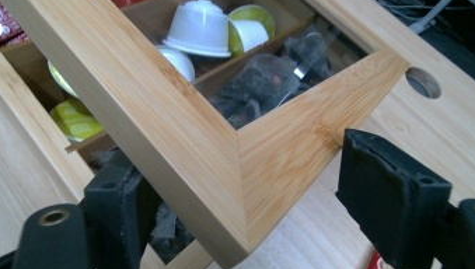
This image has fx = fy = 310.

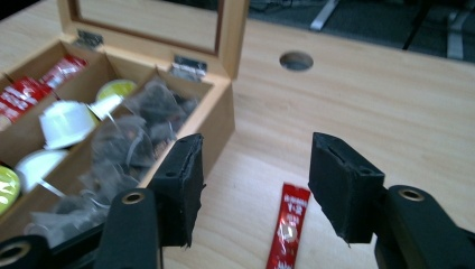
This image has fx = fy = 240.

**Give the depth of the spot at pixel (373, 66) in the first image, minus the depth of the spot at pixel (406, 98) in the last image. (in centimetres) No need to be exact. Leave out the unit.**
-11

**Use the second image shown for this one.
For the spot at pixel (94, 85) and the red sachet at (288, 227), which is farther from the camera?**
spot at pixel (94, 85)

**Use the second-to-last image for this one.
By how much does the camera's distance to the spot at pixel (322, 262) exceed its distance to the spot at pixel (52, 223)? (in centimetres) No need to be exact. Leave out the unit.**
16

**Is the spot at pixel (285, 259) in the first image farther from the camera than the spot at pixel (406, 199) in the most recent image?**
Yes

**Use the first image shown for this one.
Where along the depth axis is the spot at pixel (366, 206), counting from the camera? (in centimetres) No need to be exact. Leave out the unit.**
9

